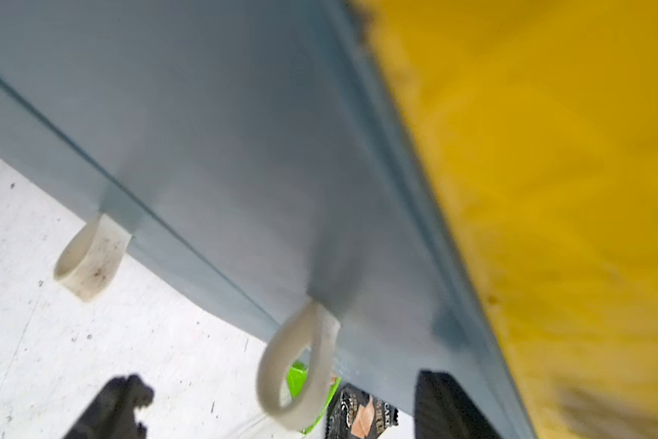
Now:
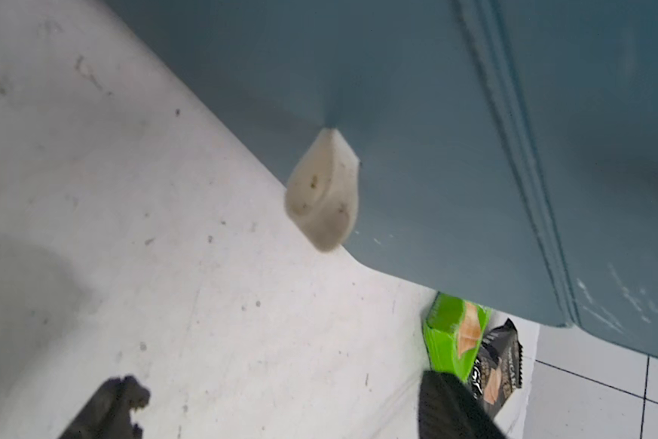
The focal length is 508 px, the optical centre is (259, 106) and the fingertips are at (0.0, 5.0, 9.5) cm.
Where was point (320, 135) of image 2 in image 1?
[95, 216]
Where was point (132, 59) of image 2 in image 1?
out of view
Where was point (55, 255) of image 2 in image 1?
out of view
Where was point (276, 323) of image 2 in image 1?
[109, 354]
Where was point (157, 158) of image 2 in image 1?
out of view
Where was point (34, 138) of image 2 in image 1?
out of view
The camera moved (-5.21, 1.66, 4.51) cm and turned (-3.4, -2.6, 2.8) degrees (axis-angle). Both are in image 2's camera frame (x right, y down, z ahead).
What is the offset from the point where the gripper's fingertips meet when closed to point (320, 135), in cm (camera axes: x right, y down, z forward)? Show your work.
Same point in image 1: (95, 216)
Lens distortion: small
Without the rotation = (95, 216) rotated by (3.4, 2.6, -2.8) degrees = (126, 191)
Parallax in x = 126 − 320 = -194 px
Pixels from centre = 126 − 259 = -133 px
Depth = (focal length × move right − pixels from centre × move ahead) / parallax = (508 × (-5.21) − (-133) × 4.51) / (-194) = (-2646.68 − (-599.83)) / (-194) = -2046.85 / (-194) = 10.6 cm
Right of the camera = (x − centre x) × depth / focal length = (320 − 259) × 10.6 / 508 = 1.3 cm
Down from the camera = (y − centre y) × depth / focal length = (135 − 106) × 10.6 / 508 = 0.6 cm
Offset = (right, down, depth) − fingertips = (1.3, 0.6, 10.6) − (0.0, 5.0, 9.5) = (1.3, -4.4, 1.1) cm
Between the fingers? no
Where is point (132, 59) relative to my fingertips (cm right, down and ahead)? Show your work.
Same point in image 1: out of view, so can't triangulate
Depth by eye ≈ 11.3 cm
Right of the camera = (x − centre x) × depth / focal length = (132 − 259) × 11.3 / 508 = -2.8 cm
Down from the camera = (y − centre y) × depth / focal length = (59 − 106) × 11.3 / 508 = -1.0 cm
Offset = (right, down, depth) − fingertips = (-2.8, -1.0, 11.3) − (0.0, 5.0, 9.5) = (-2.8, -6.0, 1.8) cm
Between the fingers? no
